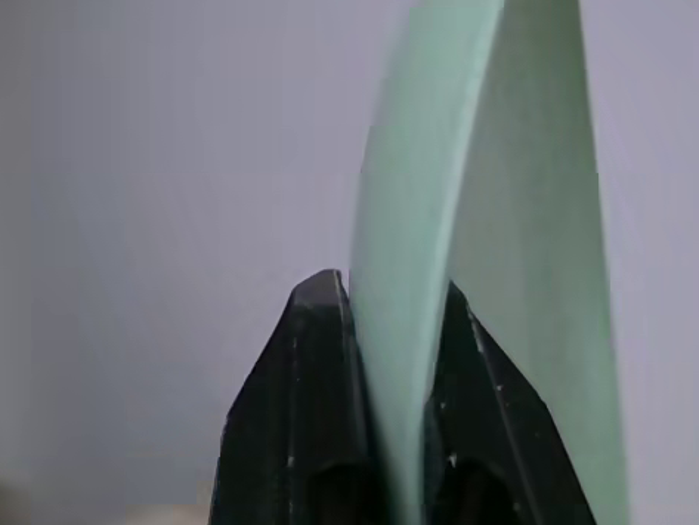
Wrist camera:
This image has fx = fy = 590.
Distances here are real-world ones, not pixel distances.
distance from pixel (405, 521) to pixel (614, 395) is roughly 16 cm
Pixel (336, 320) and pixel (461, 77) sit about 3 cm from each other.
Pixel (334, 309) has a depth from the camera of 7 cm.
From the lens, pixel (614, 395) is about 20 cm away.
Pixel (441, 258) sits 6 cm from the camera.
